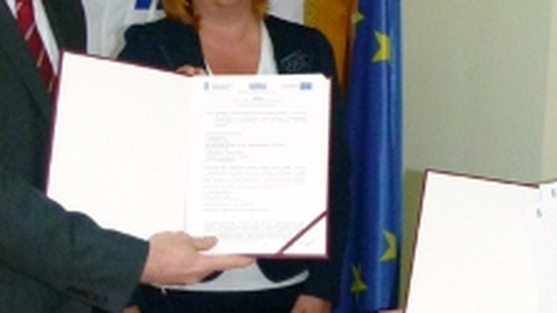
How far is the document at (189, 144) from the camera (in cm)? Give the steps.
Edges: (50, 146), (330, 171)
True size ≈ 39.2 cm
Size in the image = √((330 − 50)² + (171 − 146)²) = 281 px
Focal length ≈ 1150 px
Distance = focal length × true size / size in the image = 1150 × 39.2 / 281 = 160.4 cm
